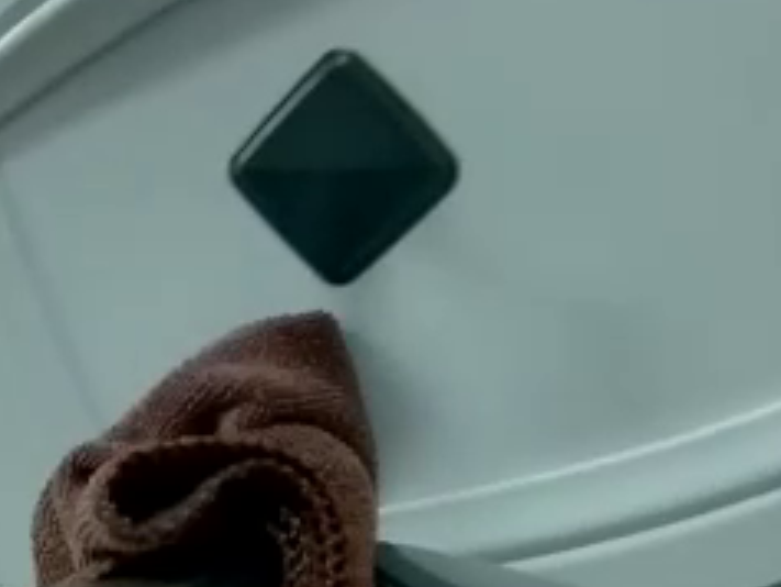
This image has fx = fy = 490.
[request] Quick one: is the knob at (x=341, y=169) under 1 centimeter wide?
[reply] no
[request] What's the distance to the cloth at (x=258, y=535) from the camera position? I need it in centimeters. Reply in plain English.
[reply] The range from the camera to the cloth at (x=258, y=535) is 9.5 centimeters.
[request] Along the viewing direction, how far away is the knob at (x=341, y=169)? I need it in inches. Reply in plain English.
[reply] The knob at (x=341, y=169) has a depth from the camera of 3.1 inches.
